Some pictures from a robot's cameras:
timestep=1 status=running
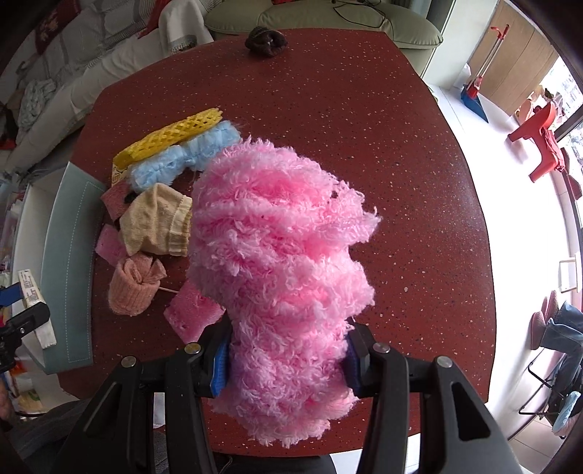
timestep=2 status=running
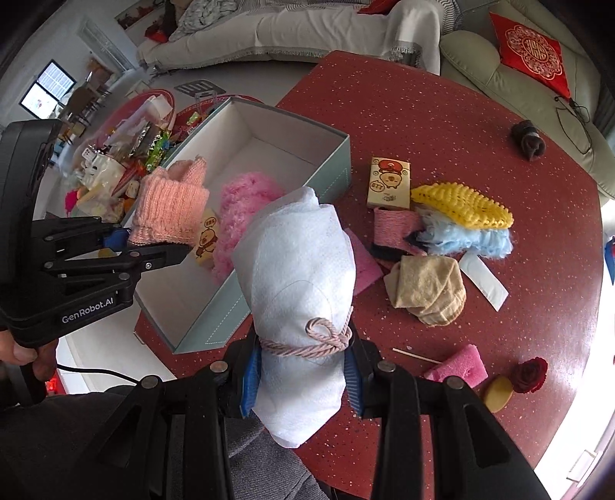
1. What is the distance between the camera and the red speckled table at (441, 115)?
approx. 0.302 metres
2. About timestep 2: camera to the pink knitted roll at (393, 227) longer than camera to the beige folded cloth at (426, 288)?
yes
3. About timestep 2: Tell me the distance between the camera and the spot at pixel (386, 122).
approx. 0.320 metres
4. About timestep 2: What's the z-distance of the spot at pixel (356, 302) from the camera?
approx. 0.267 metres
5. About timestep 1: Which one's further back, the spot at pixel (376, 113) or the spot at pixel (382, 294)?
the spot at pixel (376, 113)
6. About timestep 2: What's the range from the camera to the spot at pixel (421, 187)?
approx. 0.223 metres
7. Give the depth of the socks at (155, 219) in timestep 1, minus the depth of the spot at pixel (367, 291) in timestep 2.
-0.077 metres
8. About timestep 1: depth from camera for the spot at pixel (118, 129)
approx. 0.300 metres
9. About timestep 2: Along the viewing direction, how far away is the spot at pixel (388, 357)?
approx. 0.243 metres
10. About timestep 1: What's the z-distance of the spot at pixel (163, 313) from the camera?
approx. 0.235 metres
